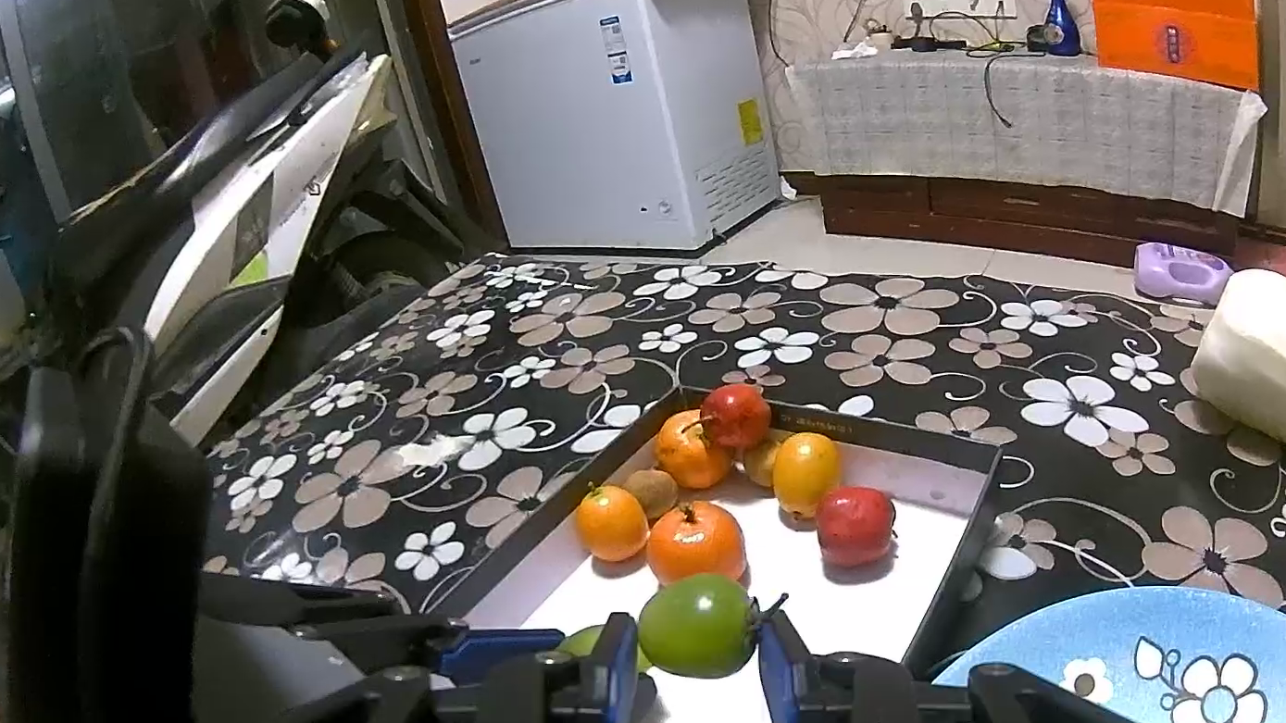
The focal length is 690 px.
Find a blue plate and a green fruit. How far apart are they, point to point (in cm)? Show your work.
Blue plate: at (1224, 675), depth: about 18.5 cm
Green fruit: at (699, 620), depth: about 13.7 cm
Difference across the image: about 19.6 cm
Depth difference = 18.5 - 13.7 = 4.8 cm
Distance = sqrt(difference across the image^2 + depth difference^2) = sqrt(19.6^2 + 4.8^2) = 20.2 cm
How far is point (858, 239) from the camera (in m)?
1.849
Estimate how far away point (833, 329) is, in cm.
47.5
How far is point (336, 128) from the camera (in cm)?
101.1
